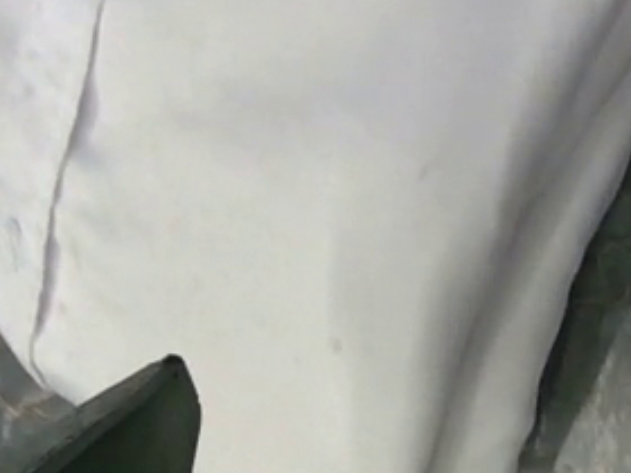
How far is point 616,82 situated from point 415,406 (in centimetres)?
7.1

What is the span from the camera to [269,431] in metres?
0.216

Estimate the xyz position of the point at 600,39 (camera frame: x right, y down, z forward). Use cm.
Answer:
(4.7, -3.3, 15.7)

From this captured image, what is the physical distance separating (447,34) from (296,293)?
62 millimetres

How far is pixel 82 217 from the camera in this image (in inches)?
9.72

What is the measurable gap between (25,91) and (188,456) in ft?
0.446

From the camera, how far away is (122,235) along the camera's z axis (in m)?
0.238

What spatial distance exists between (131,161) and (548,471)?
0.117 metres

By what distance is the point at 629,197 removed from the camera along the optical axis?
192 millimetres

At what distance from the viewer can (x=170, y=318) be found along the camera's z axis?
23.2cm

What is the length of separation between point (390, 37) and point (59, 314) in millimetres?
126

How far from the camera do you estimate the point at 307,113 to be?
0.642 feet

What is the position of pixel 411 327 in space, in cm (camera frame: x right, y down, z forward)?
(1.8, 1.7, 18.0)

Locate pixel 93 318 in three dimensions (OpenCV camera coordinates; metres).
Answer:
(-0.054, 0.021, 0.252)

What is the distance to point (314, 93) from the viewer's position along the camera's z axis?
0.194 meters

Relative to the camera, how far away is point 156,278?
233 mm

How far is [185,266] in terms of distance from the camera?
225 millimetres

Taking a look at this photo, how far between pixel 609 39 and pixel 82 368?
161 mm
